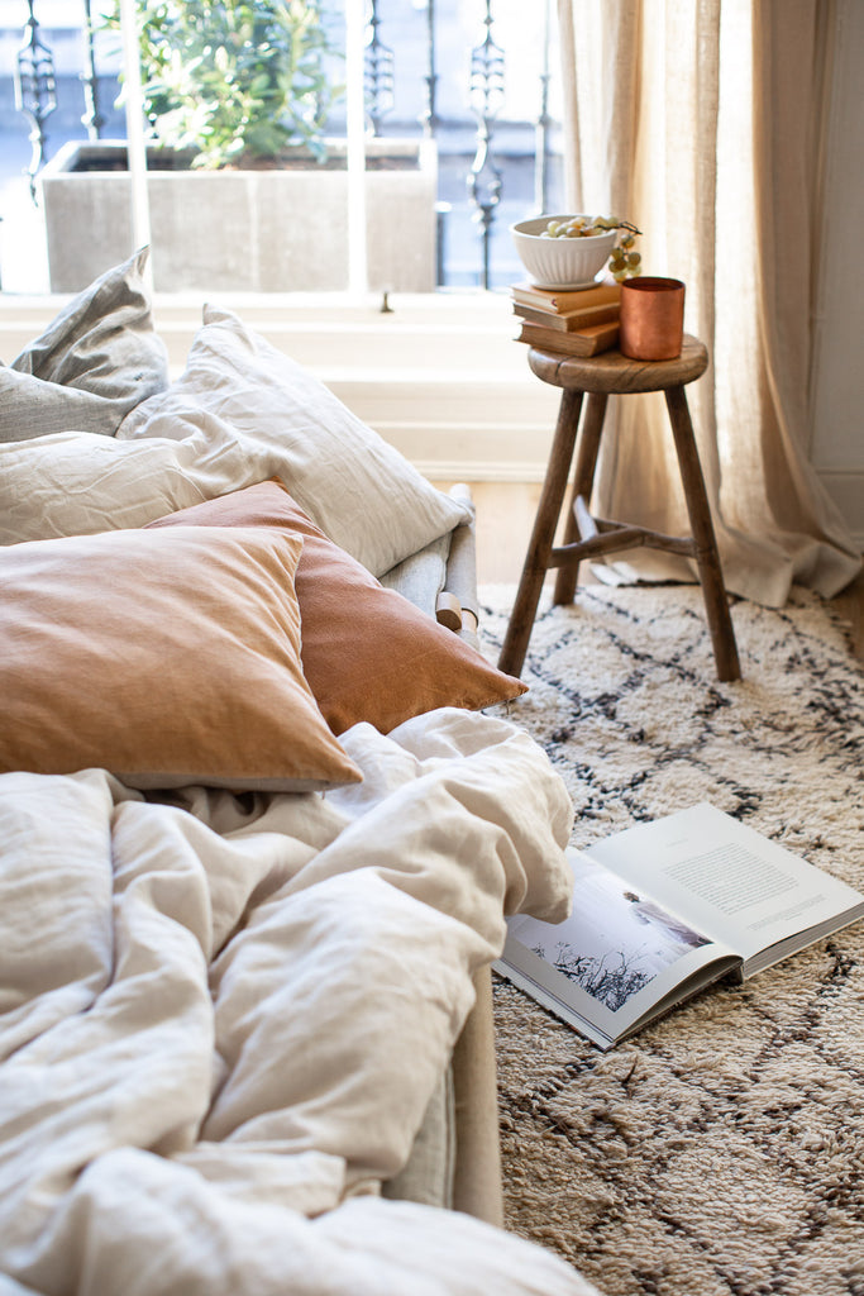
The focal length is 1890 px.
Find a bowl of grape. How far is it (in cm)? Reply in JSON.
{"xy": [576, 249], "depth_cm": 269.0}
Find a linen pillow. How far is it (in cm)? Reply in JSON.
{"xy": [361, 628], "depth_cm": 209.6}
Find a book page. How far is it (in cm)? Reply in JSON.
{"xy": [607, 954], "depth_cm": 221.9}
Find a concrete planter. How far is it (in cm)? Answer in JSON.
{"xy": [244, 222], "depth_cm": 370.4}
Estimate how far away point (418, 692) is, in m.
2.065
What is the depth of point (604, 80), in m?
3.028
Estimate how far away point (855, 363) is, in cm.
320.6
